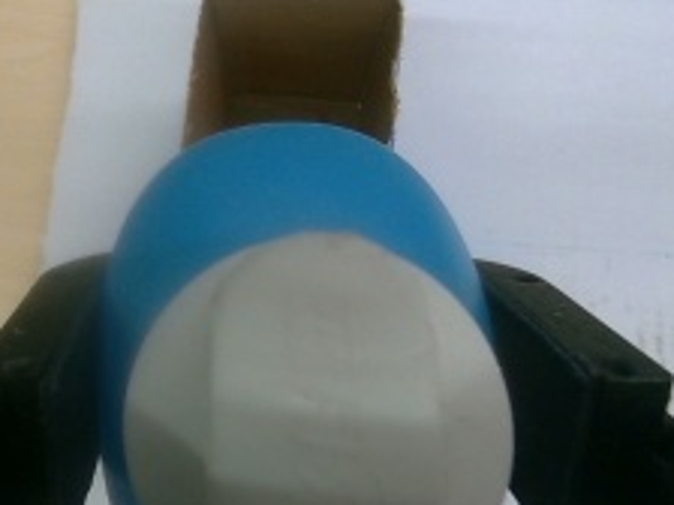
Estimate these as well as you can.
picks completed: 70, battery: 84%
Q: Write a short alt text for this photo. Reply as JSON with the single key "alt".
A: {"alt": "A blue and whitish rounded object between black gripper fingers, with an open brown box behind it on white paper"}
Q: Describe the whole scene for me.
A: A rounded object, blue with a whitish front, fills much of the view between two black gripper fingers. Behind it is an open brown container that looks like cardboard. They are over white paper, with a light wood-coloured surface showing at the left.
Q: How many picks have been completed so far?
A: 70 picks
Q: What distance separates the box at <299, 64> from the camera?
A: 16.1 inches
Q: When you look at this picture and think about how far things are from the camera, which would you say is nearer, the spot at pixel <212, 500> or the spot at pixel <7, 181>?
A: The spot at pixel <212, 500>
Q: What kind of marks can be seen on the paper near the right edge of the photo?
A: There are faint, dark smudges on the paper there.
